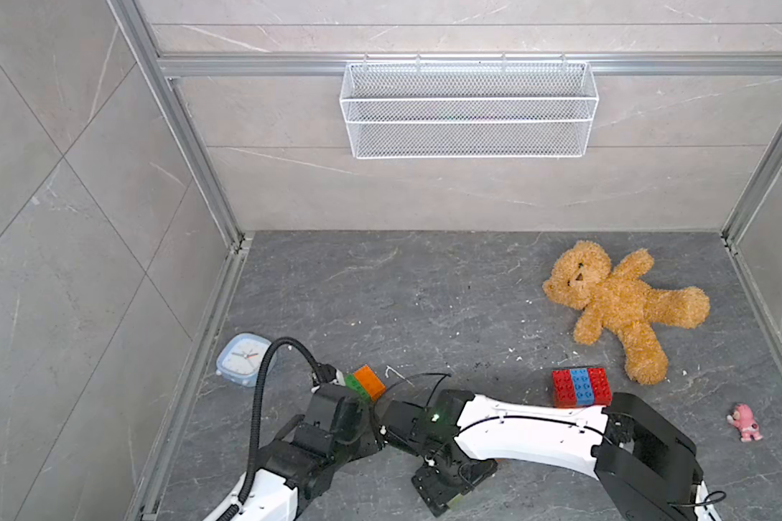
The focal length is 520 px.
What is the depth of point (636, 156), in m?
1.103
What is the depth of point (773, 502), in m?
0.851
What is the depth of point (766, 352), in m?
1.040
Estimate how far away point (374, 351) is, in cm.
103.2
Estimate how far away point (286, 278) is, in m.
1.149
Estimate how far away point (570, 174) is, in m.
1.144
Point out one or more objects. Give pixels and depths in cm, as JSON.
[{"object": "pink small toy", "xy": [741, 415], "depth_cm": 91.7}, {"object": "white wire mesh basket", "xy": [540, 115], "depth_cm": 90.0}]
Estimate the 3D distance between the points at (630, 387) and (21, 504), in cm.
93.4
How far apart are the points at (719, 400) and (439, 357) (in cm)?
52.8
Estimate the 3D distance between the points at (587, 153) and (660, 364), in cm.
40.5
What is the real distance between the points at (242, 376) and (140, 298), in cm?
21.8
